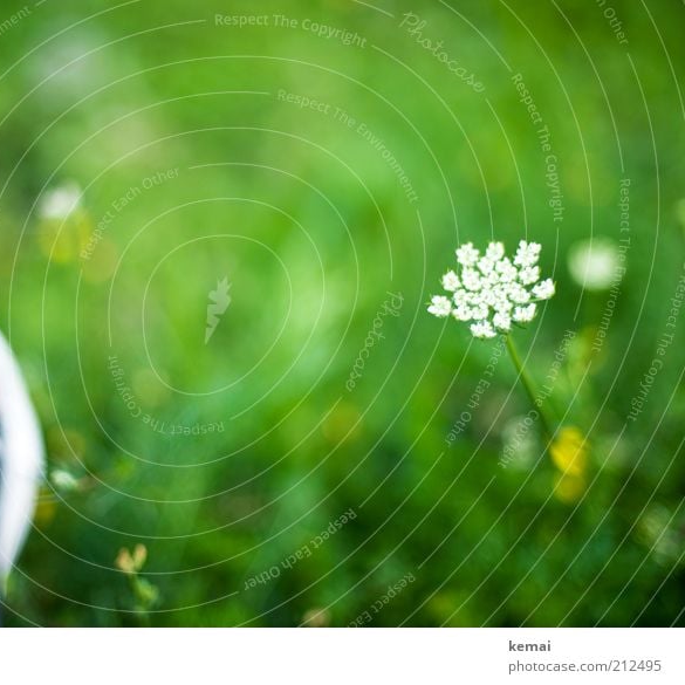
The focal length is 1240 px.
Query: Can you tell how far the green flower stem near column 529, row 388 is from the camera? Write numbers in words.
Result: fifty-four centimetres
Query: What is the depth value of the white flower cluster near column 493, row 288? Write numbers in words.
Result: fifty-four centimetres
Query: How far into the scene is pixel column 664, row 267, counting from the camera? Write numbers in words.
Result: sixty-four centimetres
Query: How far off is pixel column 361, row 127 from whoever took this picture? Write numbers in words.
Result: seventy-three centimetres
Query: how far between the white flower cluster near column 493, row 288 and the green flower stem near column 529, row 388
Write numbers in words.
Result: five centimetres
